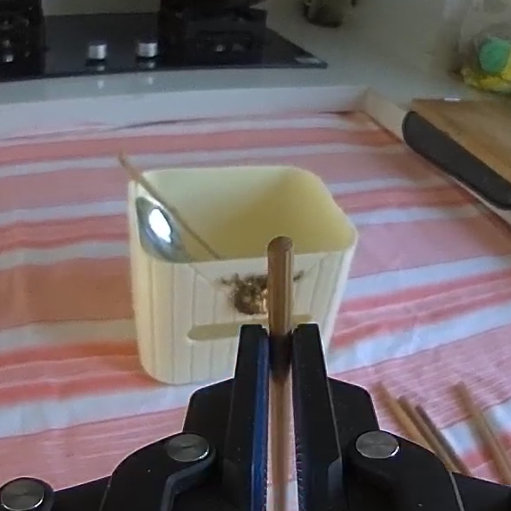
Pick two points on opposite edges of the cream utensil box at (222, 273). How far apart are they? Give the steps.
Physical size ≈ 15.5 cm
Endpoints: (131, 279), (349, 266)
Apparent size = sqrt((349 - 131)^2 + (279 - 266)^2) = 218 px
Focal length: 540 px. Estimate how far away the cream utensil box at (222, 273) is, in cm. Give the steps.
Distance = focal length * physical size / apparent size = 540 * 15.5 / 218 = 38.4 cm
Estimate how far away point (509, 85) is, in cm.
96.8
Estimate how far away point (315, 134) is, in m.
0.84
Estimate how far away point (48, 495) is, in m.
0.06
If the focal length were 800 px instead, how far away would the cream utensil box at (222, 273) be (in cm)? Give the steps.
Distance = focal length * physical size / apparent size = 800 * 15.5 / 218 = 56.9 cm
